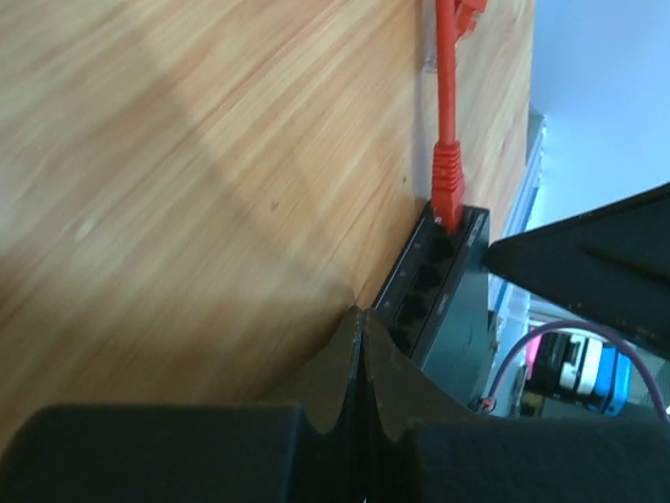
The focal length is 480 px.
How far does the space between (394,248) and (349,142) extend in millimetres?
55

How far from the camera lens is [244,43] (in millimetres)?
87

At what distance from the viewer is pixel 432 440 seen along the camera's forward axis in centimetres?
3.2

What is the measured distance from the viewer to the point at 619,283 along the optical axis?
0.536 ft

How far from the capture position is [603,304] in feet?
0.540

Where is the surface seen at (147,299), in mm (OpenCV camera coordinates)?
(-30, 8, 79)

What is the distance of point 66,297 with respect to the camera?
67mm

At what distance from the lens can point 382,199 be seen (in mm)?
154

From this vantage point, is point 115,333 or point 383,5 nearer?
point 115,333

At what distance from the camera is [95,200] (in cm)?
6.8

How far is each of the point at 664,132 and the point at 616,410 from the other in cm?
373.2

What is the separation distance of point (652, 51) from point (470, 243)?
0.317 meters

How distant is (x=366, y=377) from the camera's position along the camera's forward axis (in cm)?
9.5

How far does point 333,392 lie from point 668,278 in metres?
0.134

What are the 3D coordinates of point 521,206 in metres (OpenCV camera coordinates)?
(0.170, -0.041, 0.424)

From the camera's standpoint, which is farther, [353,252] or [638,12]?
[638,12]

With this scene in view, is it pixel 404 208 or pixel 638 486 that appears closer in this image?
pixel 638 486

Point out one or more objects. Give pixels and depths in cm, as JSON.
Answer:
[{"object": "red plug", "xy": [450, 189], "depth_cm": 16.8}, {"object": "switch", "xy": [444, 289], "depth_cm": 16.6}]
